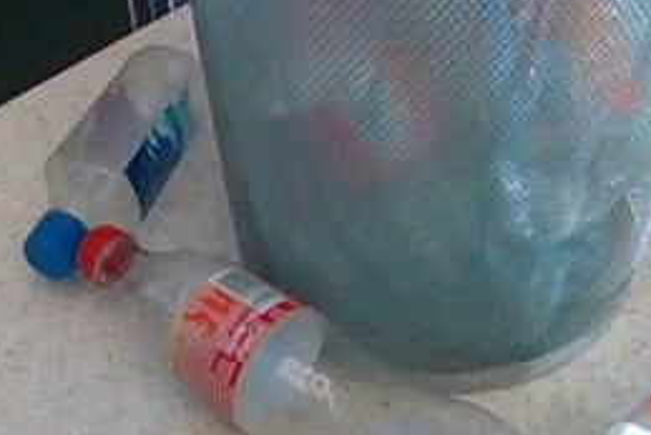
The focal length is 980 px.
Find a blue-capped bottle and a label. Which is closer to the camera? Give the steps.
Blue-capped bottle: pixel (114, 159), depth ≈ 54.0 cm
Label: pixel (232, 310), depth ≈ 43.4 cm
Comparison: 43.4 < 54.0
Closer: label
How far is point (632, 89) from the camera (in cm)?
35.2
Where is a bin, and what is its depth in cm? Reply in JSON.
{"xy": [456, 21], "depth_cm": 31.6}
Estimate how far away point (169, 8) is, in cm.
75.1
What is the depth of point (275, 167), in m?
0.42
